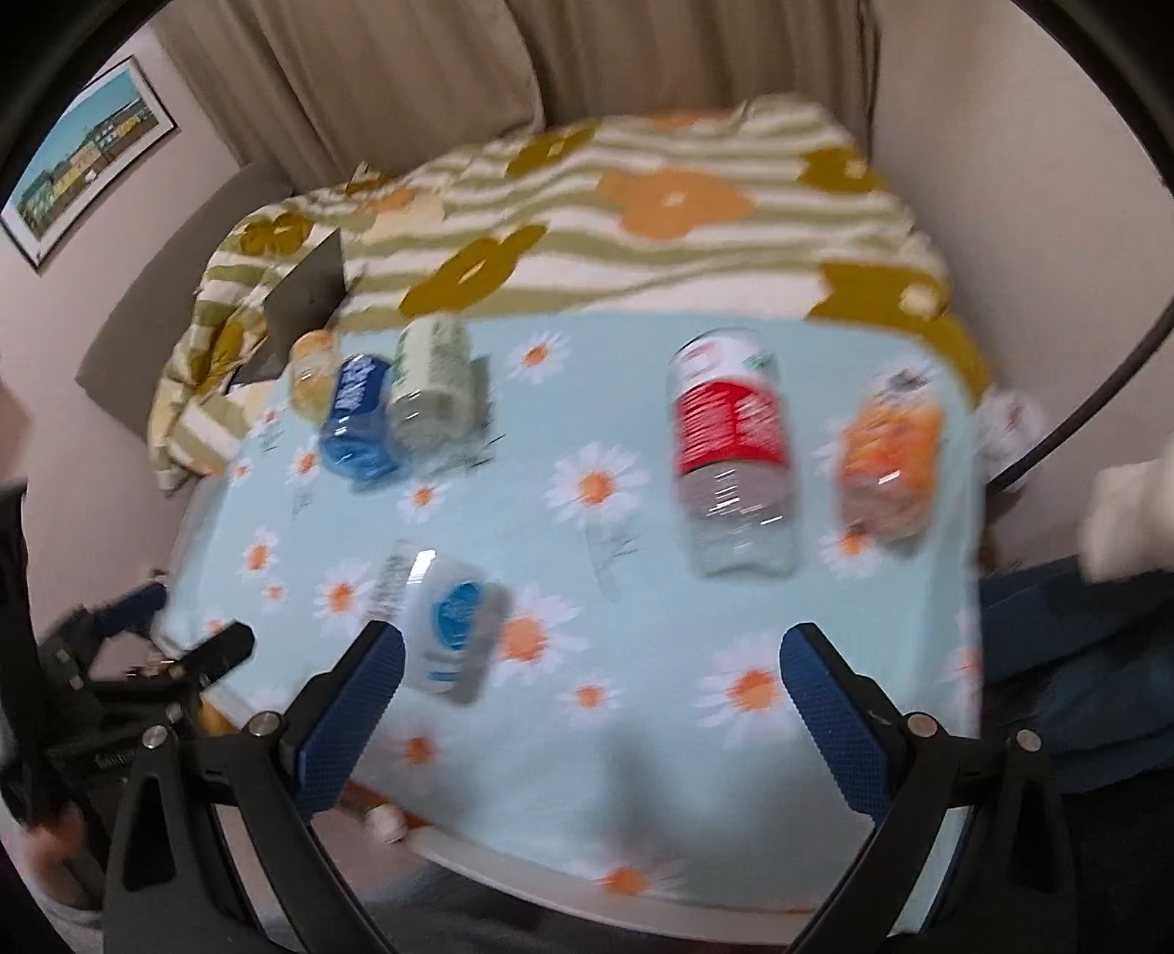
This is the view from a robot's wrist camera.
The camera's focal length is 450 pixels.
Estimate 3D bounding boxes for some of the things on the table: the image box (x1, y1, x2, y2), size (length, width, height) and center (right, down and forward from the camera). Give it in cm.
- small orange bottle: [839, 371, 944, 542], [8.7, 5.8, 5.8], [17.1, -1.2, 21.8] cm
- white plastic container: [669, 329, 798, 576], [12.5, 6.4, 6.0], [8.1, -1.4, 24.2] cm

